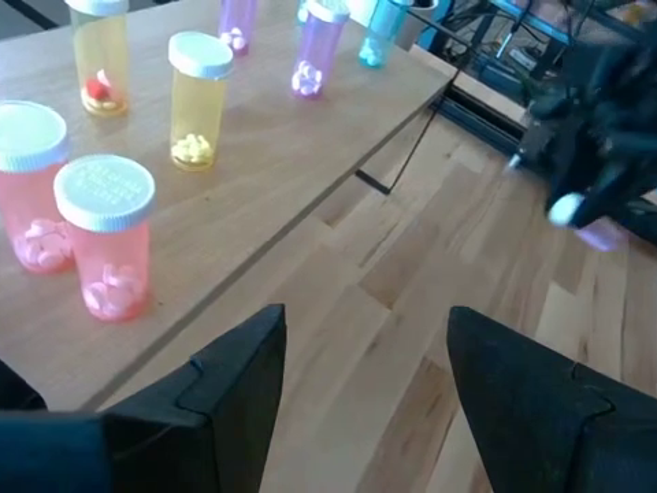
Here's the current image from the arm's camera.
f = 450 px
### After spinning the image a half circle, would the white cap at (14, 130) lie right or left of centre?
right

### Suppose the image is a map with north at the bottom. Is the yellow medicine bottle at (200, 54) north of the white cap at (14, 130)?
no

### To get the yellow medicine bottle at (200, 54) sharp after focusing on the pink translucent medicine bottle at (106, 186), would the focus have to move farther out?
yes

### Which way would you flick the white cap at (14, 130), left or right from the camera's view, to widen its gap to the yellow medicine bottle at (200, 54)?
left

